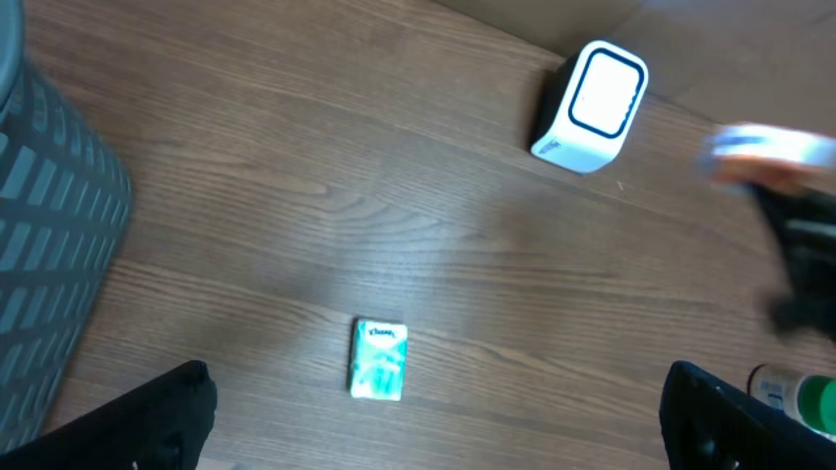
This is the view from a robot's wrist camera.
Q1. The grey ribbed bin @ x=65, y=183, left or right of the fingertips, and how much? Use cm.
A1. From here, 20.8 cm left.

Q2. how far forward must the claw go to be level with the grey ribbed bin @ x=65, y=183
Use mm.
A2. It's 164 mm.

